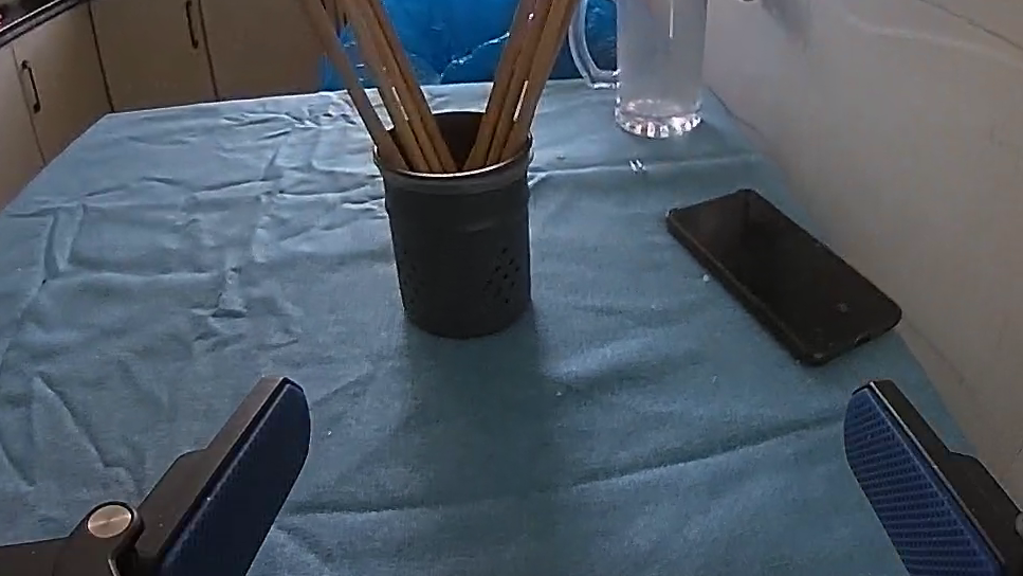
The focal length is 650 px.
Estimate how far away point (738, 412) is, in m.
0.29
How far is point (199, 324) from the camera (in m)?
0.34
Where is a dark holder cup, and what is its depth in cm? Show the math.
Position in the image: (461, 229)
Edges: (394, 253), (528, 234)
Span in the image = √((528 - 394)² + (253 - 234)²) = 135 px
Real span ≈ 7.0 cm
Depth = focal length · real span / span in the image = 650 · 7.0 / 135 = 33.7 cm
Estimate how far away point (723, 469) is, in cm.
26.4
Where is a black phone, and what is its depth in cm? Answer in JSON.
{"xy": [790, 282], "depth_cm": 37.1}
